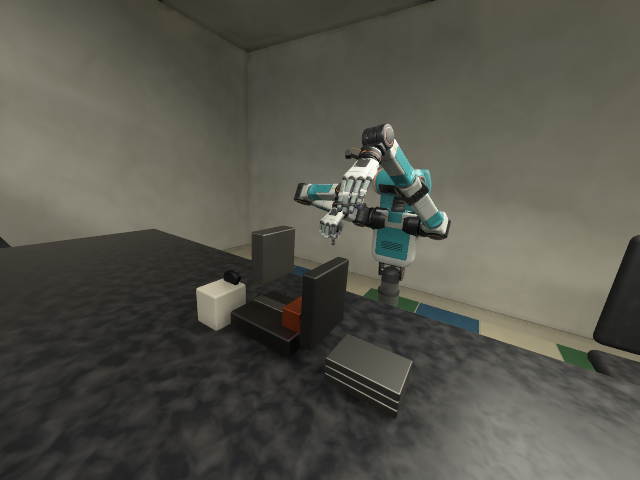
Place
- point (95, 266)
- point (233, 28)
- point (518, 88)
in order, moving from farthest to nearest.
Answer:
point (233, 28) → point (518, 88) → point (95, 266)

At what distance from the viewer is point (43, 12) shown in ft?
7.121

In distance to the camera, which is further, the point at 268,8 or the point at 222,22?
the point at 222,22

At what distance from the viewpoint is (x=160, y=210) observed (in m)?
3.290

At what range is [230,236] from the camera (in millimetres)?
4344

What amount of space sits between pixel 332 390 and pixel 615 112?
10.385 ft

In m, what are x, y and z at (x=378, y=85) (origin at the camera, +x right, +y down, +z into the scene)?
(0.710, -1.875, 2.988)

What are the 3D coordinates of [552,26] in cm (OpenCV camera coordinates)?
(202.6, -186.1, 214.6)

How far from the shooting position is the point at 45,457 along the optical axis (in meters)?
0.413

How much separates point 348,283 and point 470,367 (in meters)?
2.595

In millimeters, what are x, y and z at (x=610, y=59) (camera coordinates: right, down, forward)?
(2370, -1473, 2009)

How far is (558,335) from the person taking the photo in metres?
2.413

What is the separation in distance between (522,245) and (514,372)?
7.971ft

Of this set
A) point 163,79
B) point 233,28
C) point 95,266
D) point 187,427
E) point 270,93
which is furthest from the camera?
point 270,93

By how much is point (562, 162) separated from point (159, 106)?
14.422ft

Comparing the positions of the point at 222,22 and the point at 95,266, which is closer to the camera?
the point at 95,266

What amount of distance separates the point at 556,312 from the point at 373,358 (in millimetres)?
2965

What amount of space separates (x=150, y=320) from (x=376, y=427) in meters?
0.734

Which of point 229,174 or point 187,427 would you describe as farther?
point 229,174

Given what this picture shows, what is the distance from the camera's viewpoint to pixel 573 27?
6.834 feet

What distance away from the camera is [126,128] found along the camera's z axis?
9.247 ft

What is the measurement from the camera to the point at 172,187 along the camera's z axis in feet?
11.036

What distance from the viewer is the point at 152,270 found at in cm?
117.0
